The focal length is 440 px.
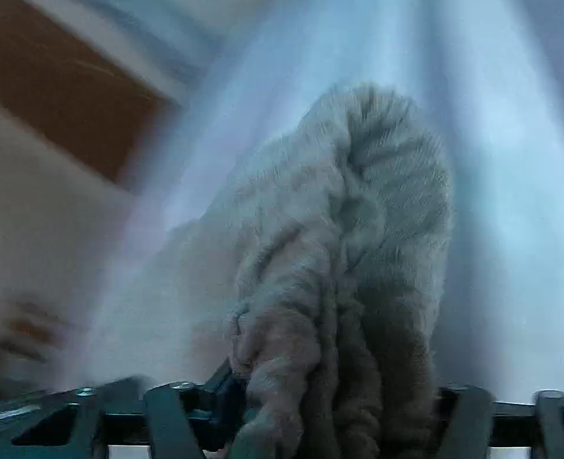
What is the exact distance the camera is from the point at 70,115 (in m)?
2.06

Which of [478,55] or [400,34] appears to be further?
[400,34]

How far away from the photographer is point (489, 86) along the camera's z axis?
0.866ft

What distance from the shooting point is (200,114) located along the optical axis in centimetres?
93.5

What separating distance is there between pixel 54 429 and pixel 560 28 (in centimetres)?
33.5

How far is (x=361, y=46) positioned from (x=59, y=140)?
217.5cm

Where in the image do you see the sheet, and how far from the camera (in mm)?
[554,148], 199 mm

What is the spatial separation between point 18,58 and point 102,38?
55.2cm

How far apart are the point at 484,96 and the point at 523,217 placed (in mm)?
108

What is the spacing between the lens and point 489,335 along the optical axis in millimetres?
179

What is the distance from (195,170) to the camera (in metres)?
0.71

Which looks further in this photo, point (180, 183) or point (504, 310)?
point (180, 183)

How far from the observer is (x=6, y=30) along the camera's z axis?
5.635 ft

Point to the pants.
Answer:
(367, 207)

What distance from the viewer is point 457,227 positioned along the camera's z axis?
0.23 meters

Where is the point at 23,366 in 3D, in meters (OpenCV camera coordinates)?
(-1.392, 0.683, 1.975)

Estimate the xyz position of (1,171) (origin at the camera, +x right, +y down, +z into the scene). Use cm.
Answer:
(-156.1, -35.0, 208.5)

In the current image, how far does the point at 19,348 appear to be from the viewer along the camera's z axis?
199.2cm

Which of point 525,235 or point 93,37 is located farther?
point 93,37
